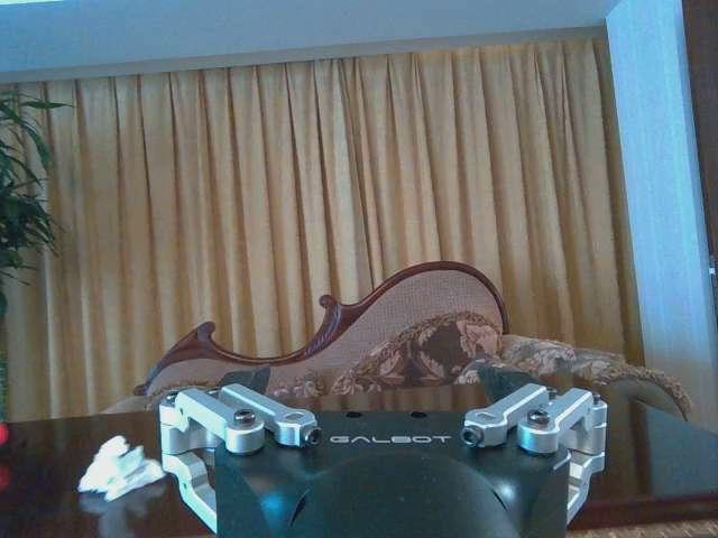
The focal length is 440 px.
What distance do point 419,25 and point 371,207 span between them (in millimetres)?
973

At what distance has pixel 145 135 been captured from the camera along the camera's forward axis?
99.54 inches

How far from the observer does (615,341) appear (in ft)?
8.28

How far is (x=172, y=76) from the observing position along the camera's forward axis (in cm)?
254.6

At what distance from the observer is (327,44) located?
7.623ft

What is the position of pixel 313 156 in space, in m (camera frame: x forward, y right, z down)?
(2.523, -0.232, -0.666)

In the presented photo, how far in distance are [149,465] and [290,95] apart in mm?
2404

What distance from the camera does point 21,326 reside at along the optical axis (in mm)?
2449

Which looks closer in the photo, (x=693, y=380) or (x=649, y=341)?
(x=693, y=380)

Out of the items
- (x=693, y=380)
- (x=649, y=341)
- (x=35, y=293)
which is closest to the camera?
(x=693, y=380)

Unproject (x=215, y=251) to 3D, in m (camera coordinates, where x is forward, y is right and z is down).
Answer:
(2.519, -0.793, -0.116)

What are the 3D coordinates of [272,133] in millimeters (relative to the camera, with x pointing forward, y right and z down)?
(2553, -478, -806)

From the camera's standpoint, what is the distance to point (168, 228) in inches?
99.32

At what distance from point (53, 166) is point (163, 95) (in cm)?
75.1

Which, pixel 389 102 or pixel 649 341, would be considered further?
pixel 389 102

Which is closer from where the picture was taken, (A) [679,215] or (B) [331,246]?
(A) [679,215]

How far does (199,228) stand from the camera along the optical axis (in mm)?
2517

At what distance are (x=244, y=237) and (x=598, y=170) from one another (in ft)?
6.95

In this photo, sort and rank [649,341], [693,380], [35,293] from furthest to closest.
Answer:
[35,293] > [649,341] > [693,380]

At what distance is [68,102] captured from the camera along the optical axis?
2503 mm

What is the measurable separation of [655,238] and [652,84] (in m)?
0.68

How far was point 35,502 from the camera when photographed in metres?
0.48

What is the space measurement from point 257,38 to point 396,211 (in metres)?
1.17
